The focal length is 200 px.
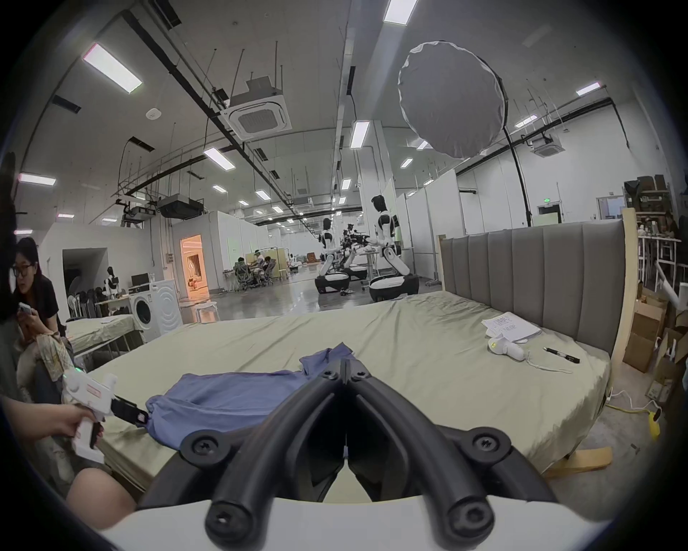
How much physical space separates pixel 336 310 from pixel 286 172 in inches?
339.26

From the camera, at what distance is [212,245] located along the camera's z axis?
6722 mm

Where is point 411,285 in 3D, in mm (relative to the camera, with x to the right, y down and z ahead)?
(953, 130, 2757)

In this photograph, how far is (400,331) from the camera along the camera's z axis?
77.4 centimetres

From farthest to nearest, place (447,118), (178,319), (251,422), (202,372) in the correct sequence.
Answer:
1. (178,319)
2. (447,118)
3. (202,372)
4. (251,422)

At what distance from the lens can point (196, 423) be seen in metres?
0.312

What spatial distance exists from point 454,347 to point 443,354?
0.183 ft

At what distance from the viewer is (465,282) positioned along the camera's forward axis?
0.995 meters

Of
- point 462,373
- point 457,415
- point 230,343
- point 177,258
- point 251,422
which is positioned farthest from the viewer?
point 177,258

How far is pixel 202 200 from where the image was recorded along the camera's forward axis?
685.6cm

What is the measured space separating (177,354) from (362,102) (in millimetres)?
7104

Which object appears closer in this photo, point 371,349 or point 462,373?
point 462,373

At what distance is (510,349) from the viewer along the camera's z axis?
423 millimetres

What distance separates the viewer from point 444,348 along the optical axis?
572mm

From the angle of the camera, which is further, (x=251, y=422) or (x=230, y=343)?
(x=230, y=343)

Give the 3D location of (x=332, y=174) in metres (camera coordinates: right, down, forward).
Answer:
(-0.479, -4.324, 8.004)

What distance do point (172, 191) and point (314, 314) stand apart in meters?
8.927

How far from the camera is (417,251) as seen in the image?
14.136ft

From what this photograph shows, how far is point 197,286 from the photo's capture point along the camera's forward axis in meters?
7.050

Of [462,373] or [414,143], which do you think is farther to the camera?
[414,143]

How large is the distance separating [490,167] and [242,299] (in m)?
10.612

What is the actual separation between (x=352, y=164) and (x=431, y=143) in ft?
22.302

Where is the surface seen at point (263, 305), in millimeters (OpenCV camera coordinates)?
(-1735, 640, 4155)
